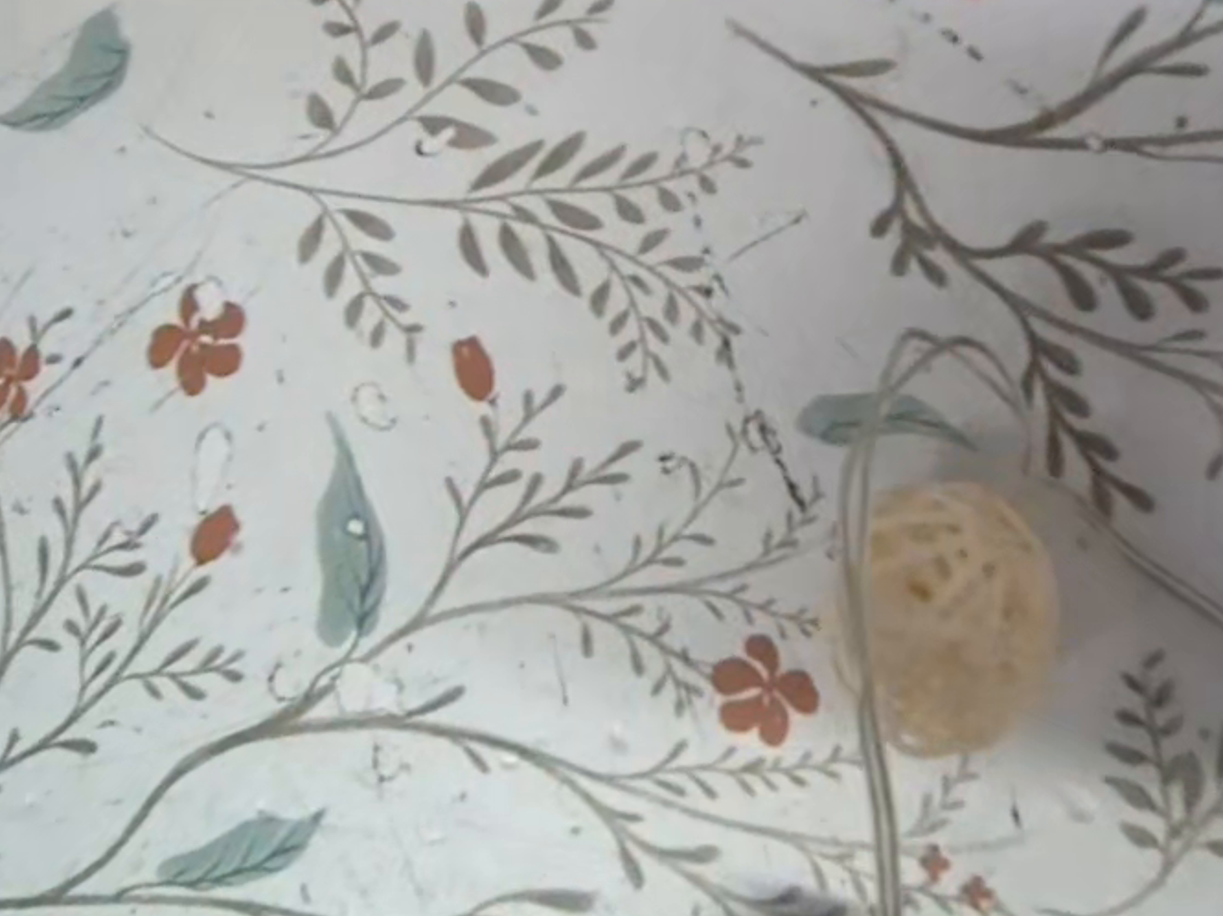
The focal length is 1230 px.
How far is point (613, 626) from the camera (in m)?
0.182
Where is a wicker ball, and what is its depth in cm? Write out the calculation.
Location: (949, 578)
Edges: (869, 627), (1055, 607)
Span in pixels = √((1055 − 869)² + (627 − 607)²) = 187 px
True span ≈ 2.6 cm
Distance = focal length × true span / span in pixels = 1230 × 2.6 / 187 = 17.1 cm
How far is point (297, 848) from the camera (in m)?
0.188
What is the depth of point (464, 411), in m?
0.190
